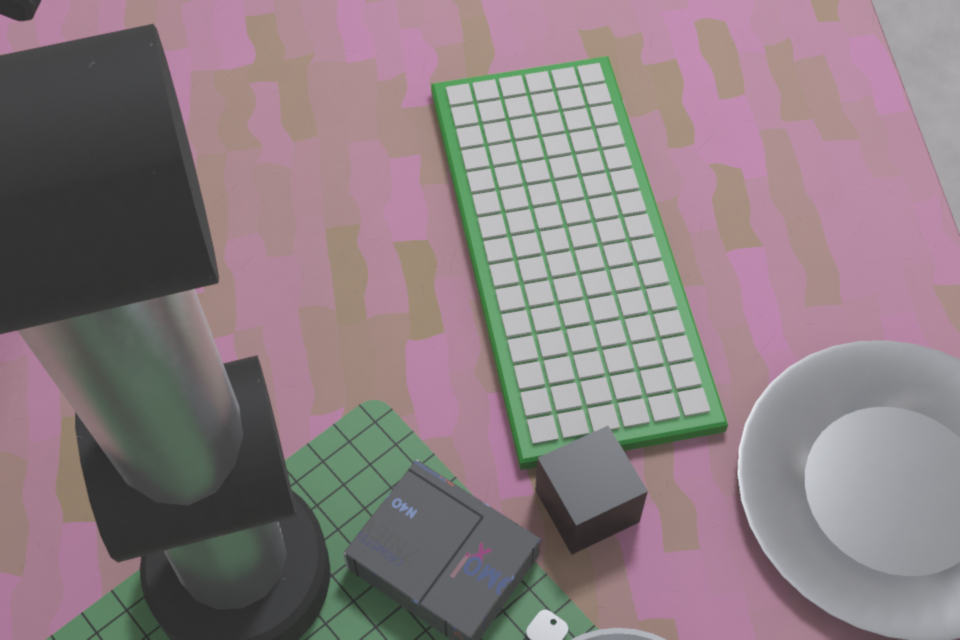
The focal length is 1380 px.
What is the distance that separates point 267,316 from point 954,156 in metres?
1.16

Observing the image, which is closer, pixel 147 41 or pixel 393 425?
pixel 147 41

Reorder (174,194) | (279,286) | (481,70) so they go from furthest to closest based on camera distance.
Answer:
(481,70) > (279,286) > (174,194)

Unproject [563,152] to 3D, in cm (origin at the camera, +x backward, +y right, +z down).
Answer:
(-94.3, 5.7, -11.4)

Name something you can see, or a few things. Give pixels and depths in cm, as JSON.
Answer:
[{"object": "keyboard", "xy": [573, 261], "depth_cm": 90.2}, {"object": "box", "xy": [442, 554], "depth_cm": 78.5}]

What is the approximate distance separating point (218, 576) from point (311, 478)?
13.2cm

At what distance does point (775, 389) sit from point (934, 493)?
0.11 metres

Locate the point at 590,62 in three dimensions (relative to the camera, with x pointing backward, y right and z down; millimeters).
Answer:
(-988, 79, -184)

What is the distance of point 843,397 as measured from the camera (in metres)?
0.86

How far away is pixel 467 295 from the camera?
0.91m

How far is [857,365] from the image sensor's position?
0.86m

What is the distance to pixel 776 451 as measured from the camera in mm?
836

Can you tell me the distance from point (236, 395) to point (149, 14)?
49.4cm

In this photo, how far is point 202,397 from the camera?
53.9 centimetres

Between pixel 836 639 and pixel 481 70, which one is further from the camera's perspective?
pixel 481 70

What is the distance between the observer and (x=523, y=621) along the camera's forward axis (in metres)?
0.79

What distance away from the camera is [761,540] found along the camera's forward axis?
803mm

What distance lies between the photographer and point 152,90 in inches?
14.95
